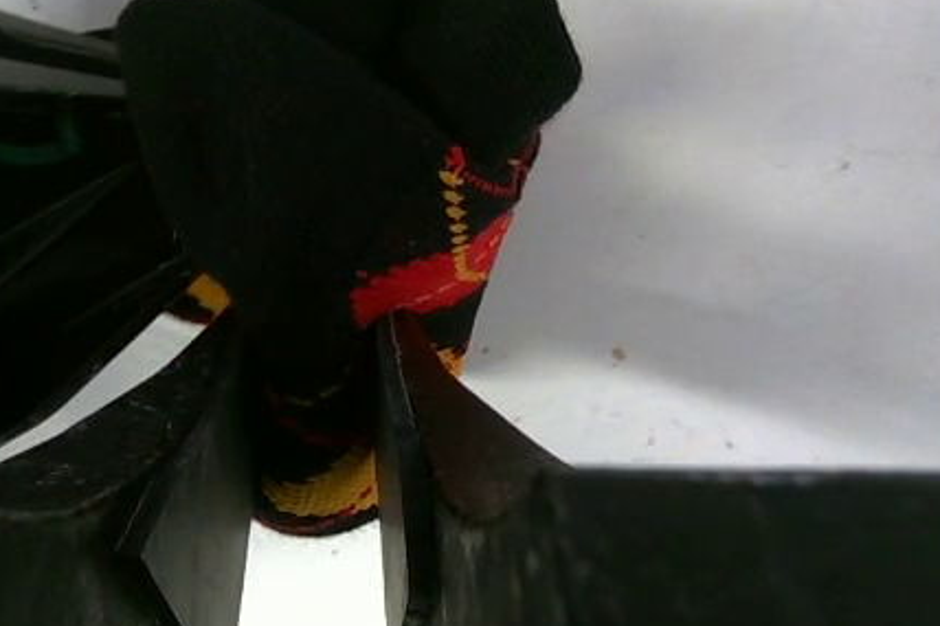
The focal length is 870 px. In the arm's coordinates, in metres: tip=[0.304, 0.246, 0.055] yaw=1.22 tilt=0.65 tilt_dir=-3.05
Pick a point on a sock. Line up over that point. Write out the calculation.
Sock: at (339, 113)
Spot straight below the gripper: (318, 320)
Gap right in the picture ~ 0.009 m
Gap up in the picture ~ 0.039 m
Picture right, in the arm's axes = (cos(yaw), sin(yaw)) = (cos(1.22), sin(1.22)) = (0.344, 0.939)
Picture up, in the arm's axes = (-sin(yaw), cos(yaw)) = (-0.939, 0.344)
Move = gap right * picture right + gap up * picture up = 0.009 * (0.344, 0.939) + 0.039 * (-0.939, 0.344) = (-0.034, 0.022) m
Target = tip + move = (0.304, 0.246) + (-0.034, 0.022) = (0.270, 0.268) m
Distance to move = sqrt((-0.034)**2 + 0.022**2) = 0.040 m
Lined up before moving (within 0.02 m)? 0.040 >= 0.02, so no
